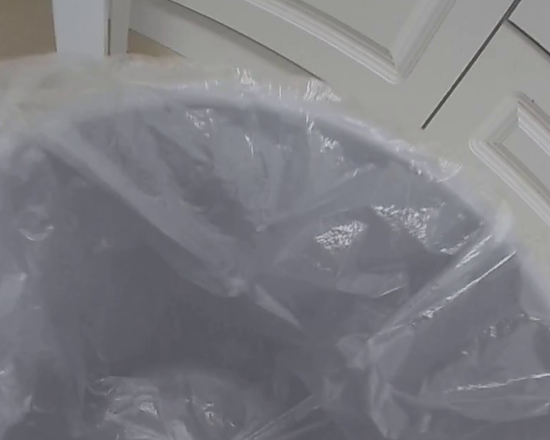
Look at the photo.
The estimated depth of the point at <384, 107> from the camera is 45.1 centimetres.
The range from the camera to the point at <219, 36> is 52.6 centimetres.
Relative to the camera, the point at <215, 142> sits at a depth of 12.0 centimetres.
